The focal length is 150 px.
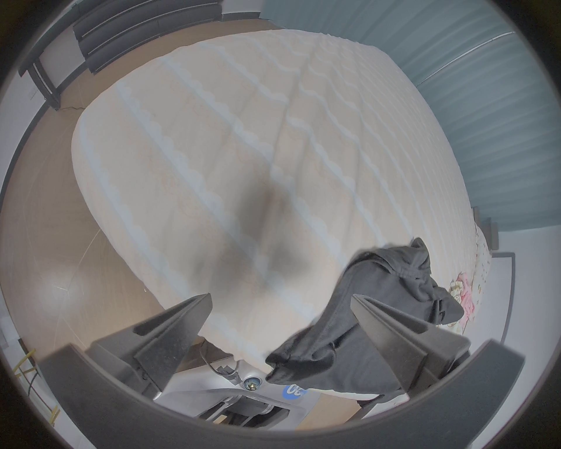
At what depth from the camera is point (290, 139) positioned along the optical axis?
0.164 m

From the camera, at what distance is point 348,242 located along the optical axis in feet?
0.594

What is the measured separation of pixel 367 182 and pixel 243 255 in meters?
0.202

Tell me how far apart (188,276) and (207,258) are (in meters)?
0.025

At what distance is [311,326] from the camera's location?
15.6cm

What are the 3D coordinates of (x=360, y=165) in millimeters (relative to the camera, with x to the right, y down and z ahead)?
(122, -89, 204)

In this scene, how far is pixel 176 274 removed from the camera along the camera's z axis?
118 mm

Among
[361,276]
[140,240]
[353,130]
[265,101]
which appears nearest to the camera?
[140,240]

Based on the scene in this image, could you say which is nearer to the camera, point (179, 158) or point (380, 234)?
point (179, 158)

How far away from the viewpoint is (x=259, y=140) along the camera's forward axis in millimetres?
152

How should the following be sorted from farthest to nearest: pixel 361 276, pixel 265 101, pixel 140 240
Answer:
pixel 361 276 > pixel 265 101 > pixel 140 240

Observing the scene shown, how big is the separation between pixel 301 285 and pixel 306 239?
5.1 cm

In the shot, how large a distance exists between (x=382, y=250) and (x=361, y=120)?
229 millimetres

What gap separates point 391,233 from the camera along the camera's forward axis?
211 millimetres

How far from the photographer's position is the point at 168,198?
0.120 meters

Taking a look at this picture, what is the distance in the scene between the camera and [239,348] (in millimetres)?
132

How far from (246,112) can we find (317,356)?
0.302 meters

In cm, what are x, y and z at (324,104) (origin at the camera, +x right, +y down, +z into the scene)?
(7.0, -18.5, 19.2)

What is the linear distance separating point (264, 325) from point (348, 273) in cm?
11.7

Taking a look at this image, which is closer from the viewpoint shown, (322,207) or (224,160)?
(224,160)

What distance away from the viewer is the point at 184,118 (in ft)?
0.418

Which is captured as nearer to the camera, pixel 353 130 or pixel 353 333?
pixel 353 333

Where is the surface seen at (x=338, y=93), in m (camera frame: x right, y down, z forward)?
(0.106, -0.234, 0.210)
